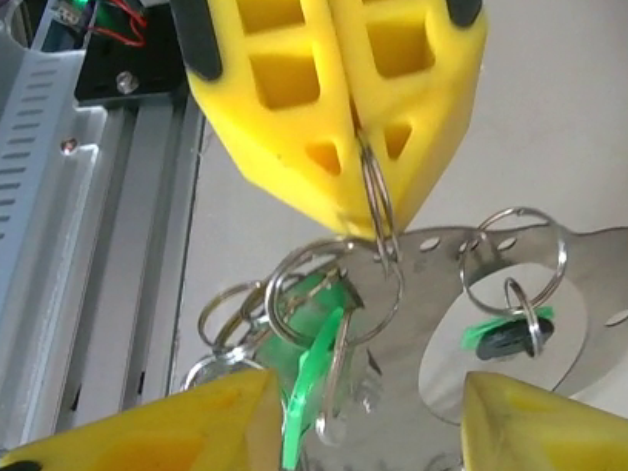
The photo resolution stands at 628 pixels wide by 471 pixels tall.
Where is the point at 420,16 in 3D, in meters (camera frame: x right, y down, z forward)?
(0.018, -0.036, 0.097)

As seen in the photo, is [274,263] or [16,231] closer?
[274,263]

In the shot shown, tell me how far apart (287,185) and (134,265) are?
0.23 m

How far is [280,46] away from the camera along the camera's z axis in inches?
3.81

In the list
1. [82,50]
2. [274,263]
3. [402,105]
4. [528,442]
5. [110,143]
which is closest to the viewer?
[528,442]

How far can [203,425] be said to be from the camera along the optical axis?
7.6cm

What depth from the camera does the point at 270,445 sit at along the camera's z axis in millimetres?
90

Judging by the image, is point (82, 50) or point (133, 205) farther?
point (82, 50)

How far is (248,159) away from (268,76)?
14mm

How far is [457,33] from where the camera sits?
96 mm

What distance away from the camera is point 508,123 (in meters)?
0.32

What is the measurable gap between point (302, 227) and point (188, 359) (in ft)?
0.27

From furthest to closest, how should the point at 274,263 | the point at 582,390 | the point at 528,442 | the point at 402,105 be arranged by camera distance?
the point at 274,263, the point at 582,390, the point at 402,105, the point at 528,442

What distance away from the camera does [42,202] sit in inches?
13.69

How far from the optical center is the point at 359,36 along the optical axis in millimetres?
96

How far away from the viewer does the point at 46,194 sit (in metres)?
0.35

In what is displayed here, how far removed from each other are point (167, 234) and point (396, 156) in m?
0.24

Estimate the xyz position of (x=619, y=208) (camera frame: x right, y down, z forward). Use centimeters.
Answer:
(15.0, -1.3, 28.4)

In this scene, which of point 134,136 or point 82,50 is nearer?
point 134,136

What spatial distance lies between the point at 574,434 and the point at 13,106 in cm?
39.9

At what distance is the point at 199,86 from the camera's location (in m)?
0.10

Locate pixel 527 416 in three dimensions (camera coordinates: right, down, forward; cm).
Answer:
(2.7, 2.2, 7.5)

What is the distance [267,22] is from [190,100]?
27.6cm
